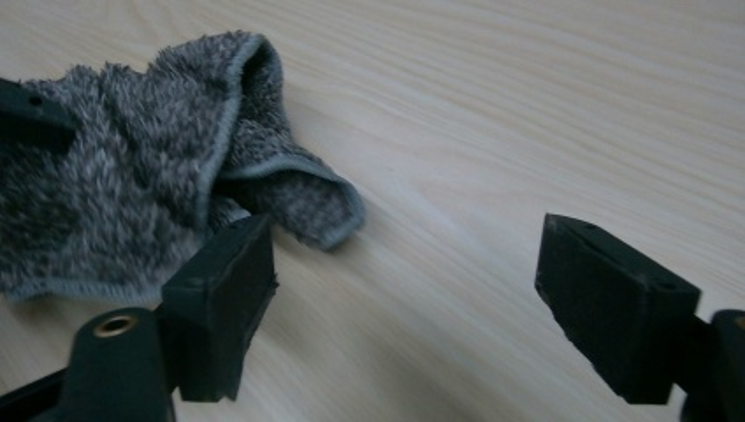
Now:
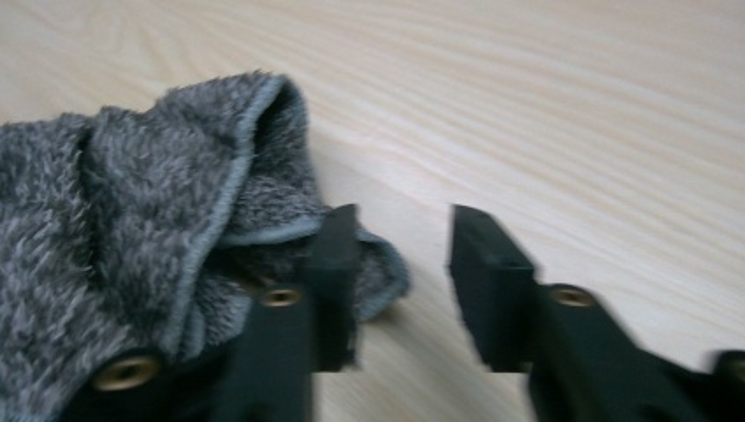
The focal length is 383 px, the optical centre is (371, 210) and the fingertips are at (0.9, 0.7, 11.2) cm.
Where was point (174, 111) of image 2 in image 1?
[168, 65]
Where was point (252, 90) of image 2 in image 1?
[236, 44]
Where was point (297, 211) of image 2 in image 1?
[275, 150]
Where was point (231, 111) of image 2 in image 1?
[219, 59]
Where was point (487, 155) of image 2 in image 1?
[436, 96]
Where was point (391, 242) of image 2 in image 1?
[351, 182]
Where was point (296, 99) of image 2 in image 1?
[271, 58]
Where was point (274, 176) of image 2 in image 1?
[255, 122]
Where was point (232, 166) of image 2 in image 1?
[225, 106]
